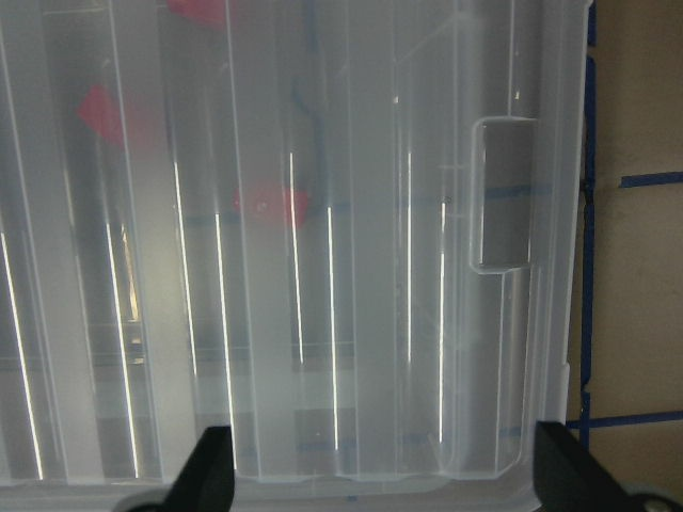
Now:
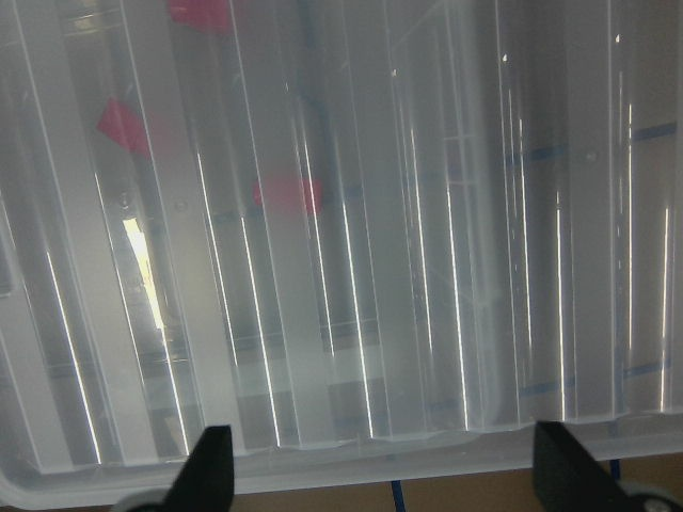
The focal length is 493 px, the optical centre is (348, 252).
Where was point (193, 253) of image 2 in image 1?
[162, 255]
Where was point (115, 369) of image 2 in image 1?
[66, 370]
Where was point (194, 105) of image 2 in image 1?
[179, 97]
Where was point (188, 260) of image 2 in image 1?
[156, 262]
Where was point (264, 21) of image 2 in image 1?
[262, 17]
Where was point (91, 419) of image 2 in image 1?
[34, 421]
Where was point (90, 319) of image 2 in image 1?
[43, 314]
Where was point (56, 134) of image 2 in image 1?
[26, 113]
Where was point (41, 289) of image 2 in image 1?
out of view
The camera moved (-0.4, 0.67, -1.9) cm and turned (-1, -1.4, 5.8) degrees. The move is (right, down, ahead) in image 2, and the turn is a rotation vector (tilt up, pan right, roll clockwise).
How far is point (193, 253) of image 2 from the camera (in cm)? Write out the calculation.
Same point in image 1: (162, 255)
Lens distortion: small
Without the rotation = (162, 255) rotated by (1, 1.4, -5.8) degrees = (176, 264)
Shift in x = 176 - 193 = -17 px
Pixels from centre = 176 - 348 = -172 px
Depth = (focal length · move right - pixels from centre · move ahead) / shift = (493 · (-0.4) - (-172) · (-1.9)) / (-17) = (-197.2 - 326.8) / (-17) = -524 / (-17) = 30.8 cm
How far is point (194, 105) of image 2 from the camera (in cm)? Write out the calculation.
Same point in image 1: (179, 97)
Lens distortion: small
Without the rotation = (179, 97) rotated by (1, 1.4, -5.8) degrees = (176, 106)
Shift in x = 176 - 194 = -18 px
Pixels from centre = 176 - 348 = -172 px
Depth = (focal length · move right - pixels from centre · move ahead) / shift = (493 · (-0.4) - (-172) · (-1.9)) / (-18) = (-197.2 - 326.8) / (-18) = -524 / (-18) = 29.1 cm
